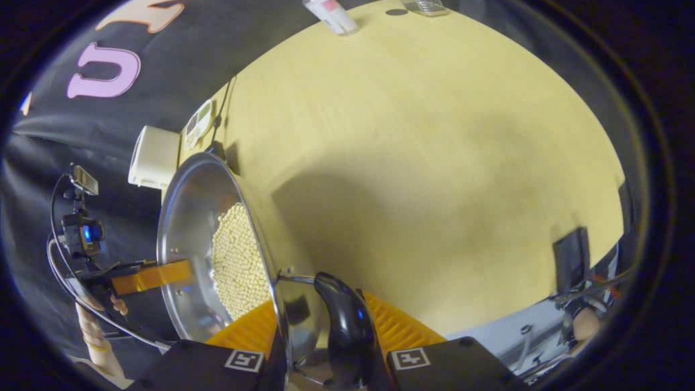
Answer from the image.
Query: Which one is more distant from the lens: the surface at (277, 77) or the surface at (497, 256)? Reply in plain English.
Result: Of the pair the surface at (277, 77) and the surface at (497, 256), the one farther out is the surface at (277, 77).
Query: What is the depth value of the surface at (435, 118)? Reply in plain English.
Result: Measured from the camera, the surface at (435, 118) is 9.7 in away.
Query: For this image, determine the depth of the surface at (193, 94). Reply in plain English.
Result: The surface at (193, 94) is at a depth of 19.7 in.
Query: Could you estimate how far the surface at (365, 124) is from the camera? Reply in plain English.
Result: In this image, the depth of the surface at (365, 124) is roughly 11.3 in.
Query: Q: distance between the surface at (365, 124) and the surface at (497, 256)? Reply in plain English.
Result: Measured in 3D, the distance from the surface at (365, 124) to the surface at (497, 256) is 9.9 in.
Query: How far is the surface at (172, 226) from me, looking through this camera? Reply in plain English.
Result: The surface at (172, 226) is at a depth of 8.4 in.
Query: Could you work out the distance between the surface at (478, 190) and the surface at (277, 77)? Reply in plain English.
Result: distance from the surface at (478, 190) to the surface at (277, 77) is roughly 18.6 in
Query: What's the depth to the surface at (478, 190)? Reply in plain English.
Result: The surface at (478, 190) has a depth from the camera of 8.2 in.
